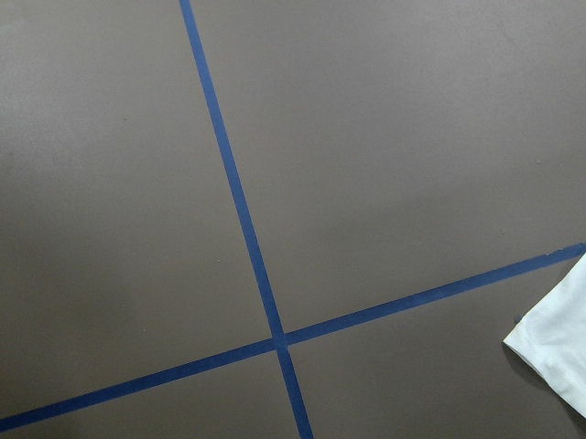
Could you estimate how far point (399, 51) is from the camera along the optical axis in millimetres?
393

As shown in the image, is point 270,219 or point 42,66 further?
point 42,66

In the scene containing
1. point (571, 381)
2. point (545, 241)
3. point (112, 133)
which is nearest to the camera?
point (571, 381)

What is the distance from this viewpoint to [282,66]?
39.4 centimetres

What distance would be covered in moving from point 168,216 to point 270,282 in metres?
0.11

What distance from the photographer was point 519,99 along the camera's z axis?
37.9 centimetres

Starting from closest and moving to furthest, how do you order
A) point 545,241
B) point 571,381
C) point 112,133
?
point 571,381
point 545,241
point 112,133

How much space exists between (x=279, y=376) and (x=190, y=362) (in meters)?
0.07

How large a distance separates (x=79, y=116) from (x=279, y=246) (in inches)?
8.75

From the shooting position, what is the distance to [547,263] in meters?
0.35

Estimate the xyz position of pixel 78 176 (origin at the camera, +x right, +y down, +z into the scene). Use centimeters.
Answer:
(-19.3, -4.1, 38.1)

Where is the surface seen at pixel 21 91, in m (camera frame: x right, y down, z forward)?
(-0.256, -0.124, 0.400)

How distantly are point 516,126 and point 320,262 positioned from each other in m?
0.21

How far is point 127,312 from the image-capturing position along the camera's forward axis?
0.36m

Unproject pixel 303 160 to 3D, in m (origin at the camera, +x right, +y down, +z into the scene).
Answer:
(0.009, -0.054, 0.376)

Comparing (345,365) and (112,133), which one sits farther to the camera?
(112,133)

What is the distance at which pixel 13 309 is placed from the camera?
36.1 cm

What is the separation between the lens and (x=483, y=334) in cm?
34.2

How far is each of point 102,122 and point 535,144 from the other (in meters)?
0.39

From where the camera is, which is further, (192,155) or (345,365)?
(192,155)

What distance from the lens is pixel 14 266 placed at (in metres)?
0.37

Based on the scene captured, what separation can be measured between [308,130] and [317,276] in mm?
131

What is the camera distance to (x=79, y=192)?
0.38 m
